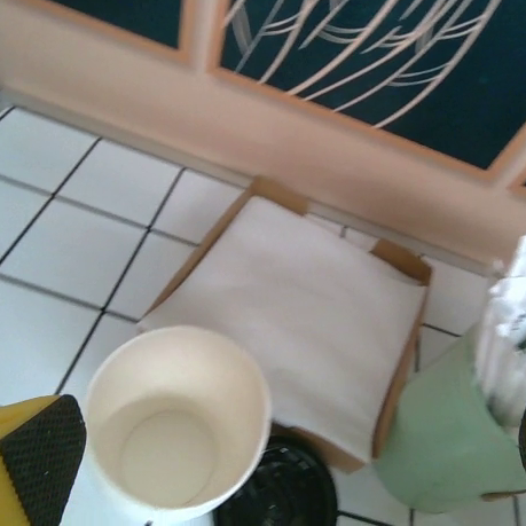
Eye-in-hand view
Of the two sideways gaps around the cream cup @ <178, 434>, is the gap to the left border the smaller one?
yes

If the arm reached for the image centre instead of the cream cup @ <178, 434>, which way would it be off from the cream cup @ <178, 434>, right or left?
right

